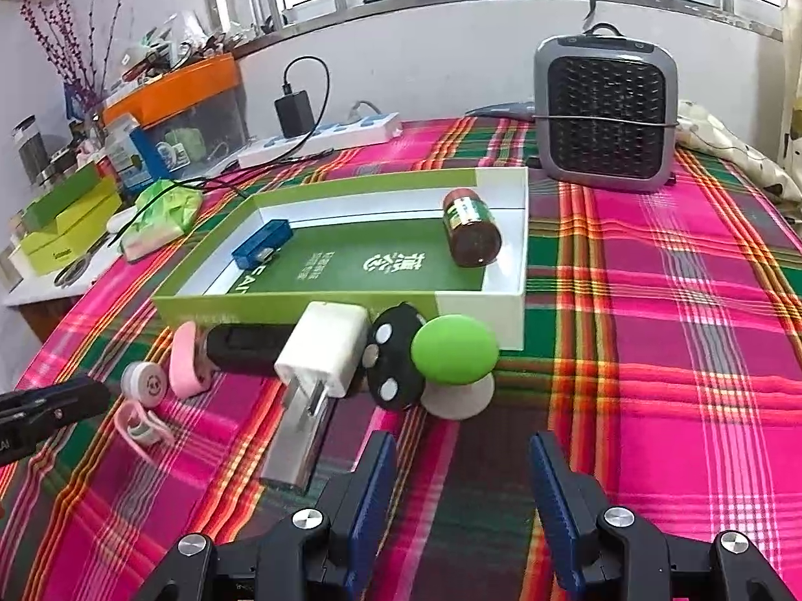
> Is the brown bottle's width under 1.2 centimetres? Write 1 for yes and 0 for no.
0
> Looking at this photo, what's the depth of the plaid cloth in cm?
17.1
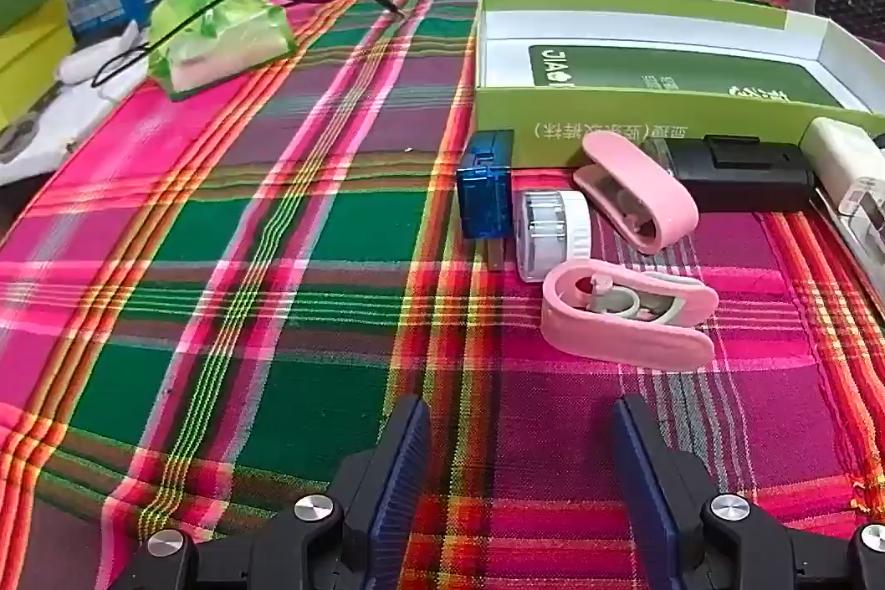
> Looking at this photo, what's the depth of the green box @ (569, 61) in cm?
27.0
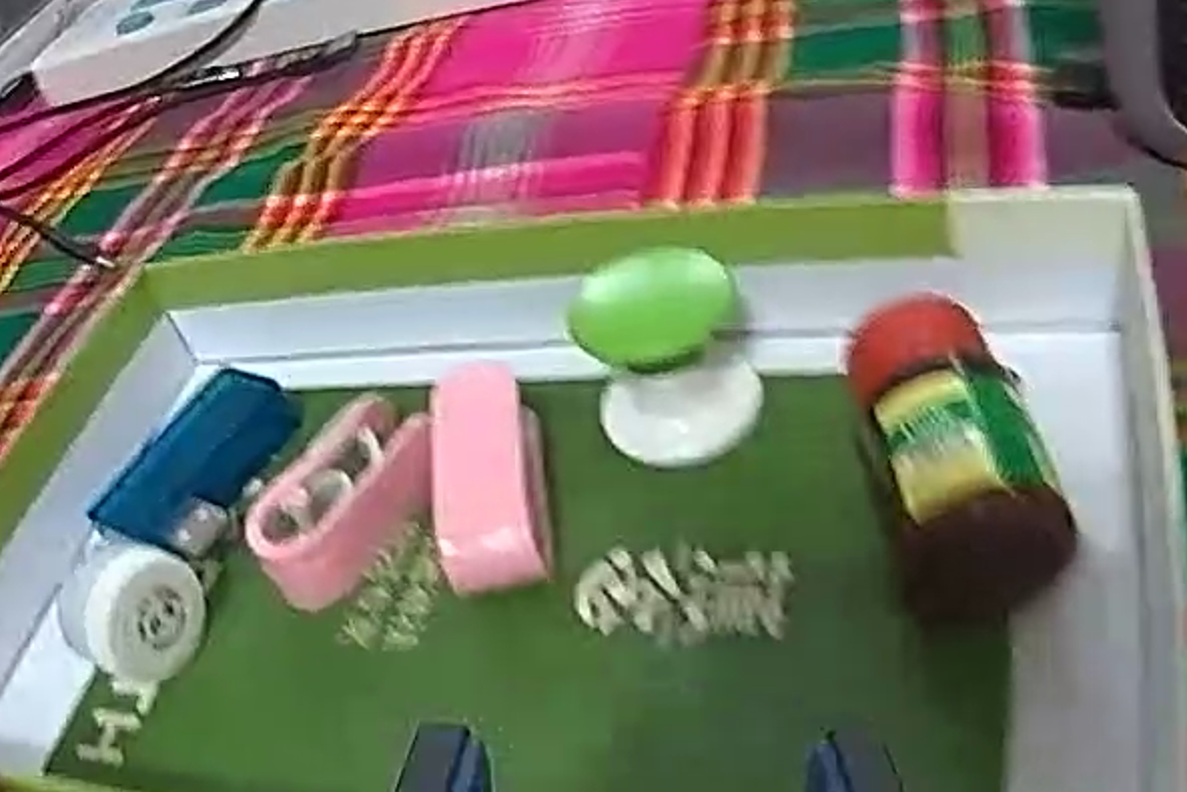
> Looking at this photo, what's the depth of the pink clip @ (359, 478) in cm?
26.2
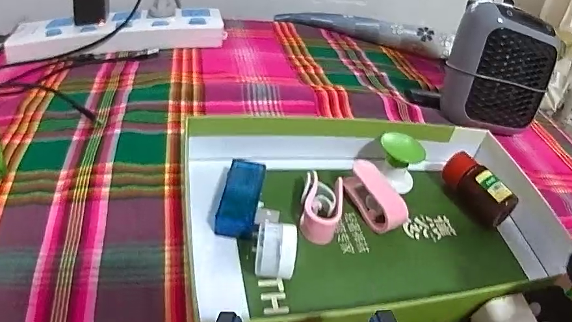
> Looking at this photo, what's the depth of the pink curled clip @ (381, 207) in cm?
23.1
